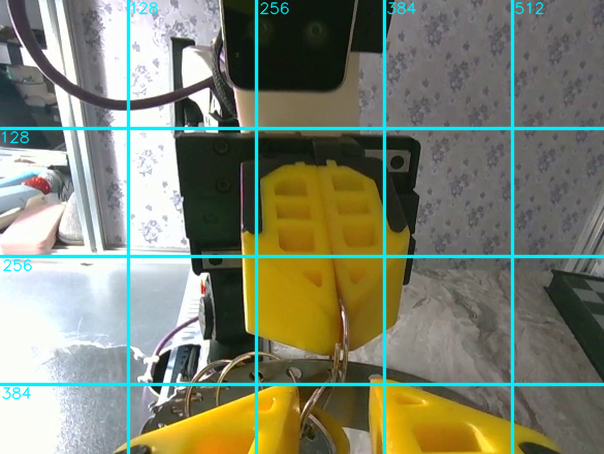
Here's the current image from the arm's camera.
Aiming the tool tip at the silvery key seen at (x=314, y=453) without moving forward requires 0.2 in left and 0.8 in down.
